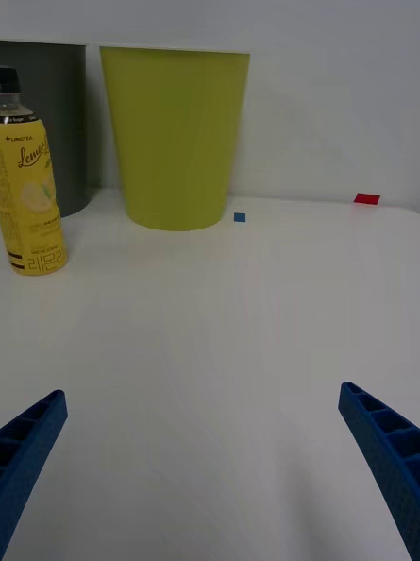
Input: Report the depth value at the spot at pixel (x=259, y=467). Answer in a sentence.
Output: The estimated depth of the spot at pixel (x=259, y=467) from the camera is 9.6 inches.
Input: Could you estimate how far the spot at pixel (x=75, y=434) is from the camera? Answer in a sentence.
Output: Measured from the camera, the spot at pixel (x=75, y=434) is 10.0 inches away.
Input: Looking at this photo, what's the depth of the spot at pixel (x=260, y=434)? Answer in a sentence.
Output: The camera sees the spot at pixel (x=260, y=434) at a depth of 10.4 inches.
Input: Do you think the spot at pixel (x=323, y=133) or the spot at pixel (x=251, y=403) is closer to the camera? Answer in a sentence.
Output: Comparing how far the spot at pixel (x=323, y=133) and the spot at pixel (x=251, y=403) are from the camera, the nearer is the spot at pixel (x=251, y=403).
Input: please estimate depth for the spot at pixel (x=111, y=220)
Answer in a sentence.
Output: The spot at pixel (x=111, y=220) is at a depth of 22.3 inches.
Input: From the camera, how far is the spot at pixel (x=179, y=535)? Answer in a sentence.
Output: In this image, the depth of the spot at pixel (x=179, y=535) is roughly 8.1 inches.
